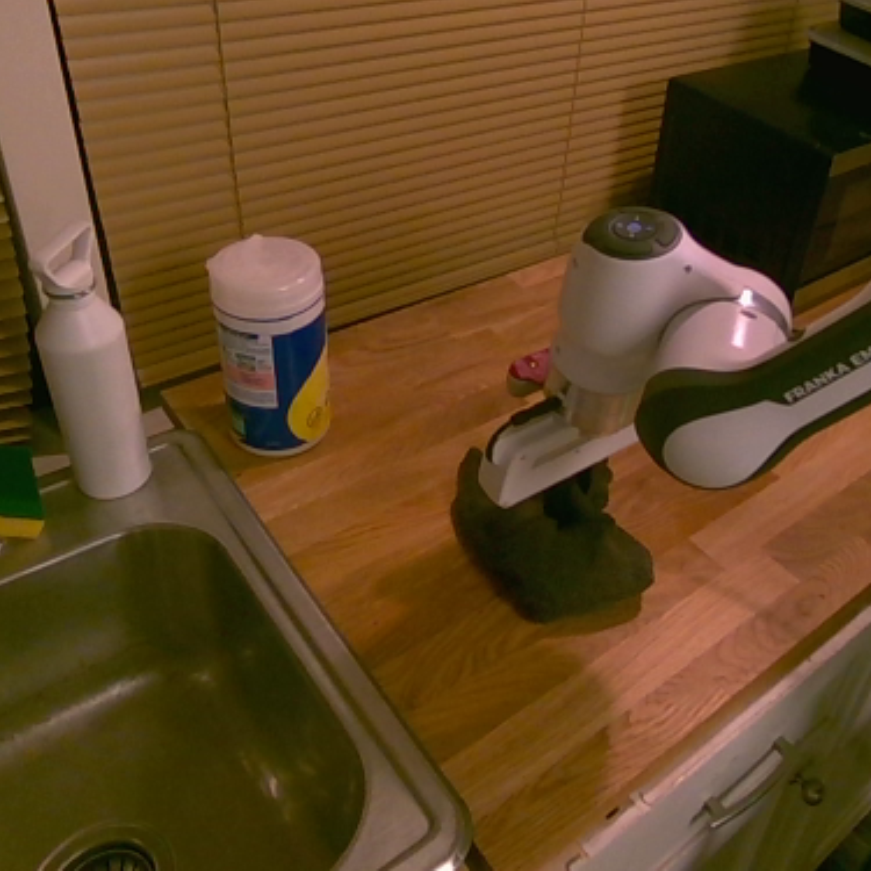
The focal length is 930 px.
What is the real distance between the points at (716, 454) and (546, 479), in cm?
21.6
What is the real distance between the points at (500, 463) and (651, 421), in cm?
17.5
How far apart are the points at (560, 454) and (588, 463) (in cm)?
4.4
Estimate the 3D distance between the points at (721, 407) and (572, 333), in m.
0.148
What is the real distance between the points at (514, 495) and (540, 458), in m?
0.039
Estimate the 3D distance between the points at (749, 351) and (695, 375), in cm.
4.5
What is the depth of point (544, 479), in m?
0.782
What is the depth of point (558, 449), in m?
0.769
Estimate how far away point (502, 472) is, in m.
0.755
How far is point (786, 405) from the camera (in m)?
0.581
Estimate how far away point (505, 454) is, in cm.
74.8
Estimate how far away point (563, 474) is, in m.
0.796
